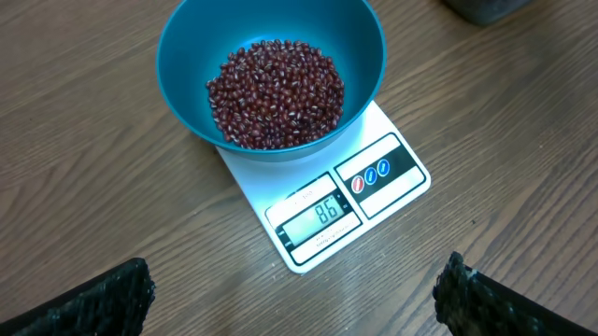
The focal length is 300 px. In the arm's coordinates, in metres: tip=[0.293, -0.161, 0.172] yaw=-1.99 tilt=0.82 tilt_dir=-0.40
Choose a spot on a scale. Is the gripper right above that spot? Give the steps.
Scale: pixel (322, 196)
Spot straight below the gripper: (302, 280)
Gap right in the picture ≈ 0.017 m
Gap up in the picture ≈ 0.070 m
Picture right, in the arm's axes = (cos(yaw), sin(yaw)) = (cos(-1.99), sin(-1.99)) = (-0.407, -0.913)
Picture up, in the arm's axes = (-sin(yaw), cos(yaw)) = (0.913, -0.407)
Move = gap right · picture right + gap up · picture up = 0.017 · (-0.407, -0.913) + 0.070 · (0.913, -0.407) = (0.057, -0.044) m
Goal = tip + move = (0.293, -0.161) + (0.057, -0.044) = (0.350, -0.205) m
Length of the move = √(0.057² + (-0.044)²) = 0.072 m
Lined up (within 0.02 m)? 0.072 ≥ 0.02, so no
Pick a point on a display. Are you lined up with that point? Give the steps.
Display: pixel (320, 215)
Spot straight below the gripper: (302, 280)
Gap right in the picture ≈ 0.015 m
Gap up in the picture ≈ 0.054 m
Picture right, in the arm's axes = (cos(yaw), sin(yaw)) = (cos(-1.99), sin(-1.99)) = (-0.407, -0.913)
Picture up, in the arm's axes = (-sin(yaw), cos(yaw)) = (0.913, -0.407)
Move = gap right · picture right + gap up · picture up = 0.015 · (-0.407, -0.913) + 0.054 · (0.913, -0.407) = (0.043, -0.036) m
Goal = tip + move = (0.293, -0.161) + (0.043, -0.036) = (0.336, -0.197) m
Length of the move = √(0.043² + (-0.036)²) = 0.056 m
Lined up (within 0.02 m)? 0.056 ≥ 0.02, so no
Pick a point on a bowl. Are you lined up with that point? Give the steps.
Bowl: pixel (212, 27)
Spot straight below the gripper: (302, 280)
Gap right in the picture ≈ -0.079 m
Gap up in the picture ≈ 0.205 m
Picture right, in the arm's axes = (cos(yaw), sin(yaw)) = (cos(-1.99), sin(-1.99)) = (-0.407, -0.913)
Picture up, in the arm's axes = (-sin(yaw), cos(yaw)) = (0.913, -0.407)
Move = gap right · picture right + gap up · picture up = -0.079 · (-0.407, -0.913) + 0.205 · (0.913, -0.407) = (0.219, -0.011) m
Goal = tip + move = (0.293, -0.161) + (0.219, -0.011) = (0.512, -0.172) m
Length of the move = √(0.219² + (-0.011)²) = 0.219 m
Lined up (within 0.02 m)? 0.219 ≥ 0.02, so no
